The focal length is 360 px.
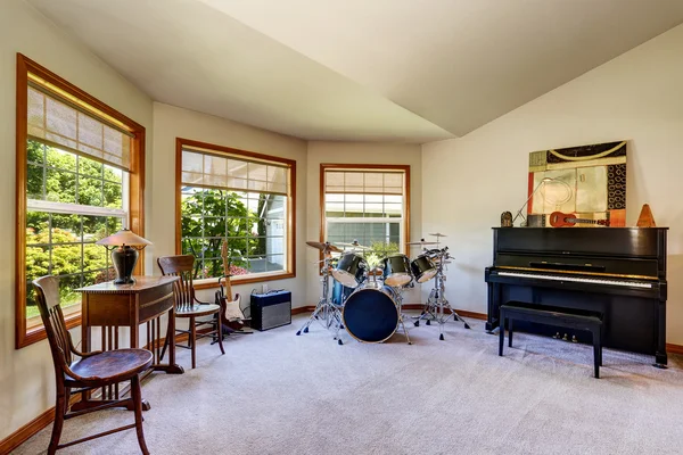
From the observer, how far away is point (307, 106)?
149 inches

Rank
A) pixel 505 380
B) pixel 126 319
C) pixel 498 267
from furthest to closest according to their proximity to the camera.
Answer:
pixel 498 267 → pixel 505 380 → pixel 126 319

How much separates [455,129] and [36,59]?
408 centimetres

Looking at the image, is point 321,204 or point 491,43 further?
point 321,204

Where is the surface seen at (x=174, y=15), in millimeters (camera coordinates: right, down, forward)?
(-1017, -1295, 2221)

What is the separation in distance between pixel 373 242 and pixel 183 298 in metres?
2.49

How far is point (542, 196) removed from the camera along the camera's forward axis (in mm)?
4141

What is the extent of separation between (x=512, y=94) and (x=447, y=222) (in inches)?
69.7

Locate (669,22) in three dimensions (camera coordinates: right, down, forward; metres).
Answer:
(3.04, -1.90, 3.37)

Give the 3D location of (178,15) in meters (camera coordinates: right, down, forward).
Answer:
(-1.00, -1.30, 2.22)

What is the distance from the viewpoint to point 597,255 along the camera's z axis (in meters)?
3.46

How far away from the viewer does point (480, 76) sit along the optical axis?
3.47 meters

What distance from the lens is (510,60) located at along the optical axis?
3303 mm

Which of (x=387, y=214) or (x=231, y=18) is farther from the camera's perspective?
(x=387, y=214)

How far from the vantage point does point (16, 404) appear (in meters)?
2.00

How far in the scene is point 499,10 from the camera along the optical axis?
2.58 meters

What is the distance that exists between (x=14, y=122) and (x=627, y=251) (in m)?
4.65

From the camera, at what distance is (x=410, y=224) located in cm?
526

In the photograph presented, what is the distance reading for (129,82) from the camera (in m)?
3.17

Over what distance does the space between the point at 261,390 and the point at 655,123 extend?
14.2ft

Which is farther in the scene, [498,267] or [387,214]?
[387,214]

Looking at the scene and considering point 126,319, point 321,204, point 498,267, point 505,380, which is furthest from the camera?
point 321,204

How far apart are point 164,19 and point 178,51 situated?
0.41 metres
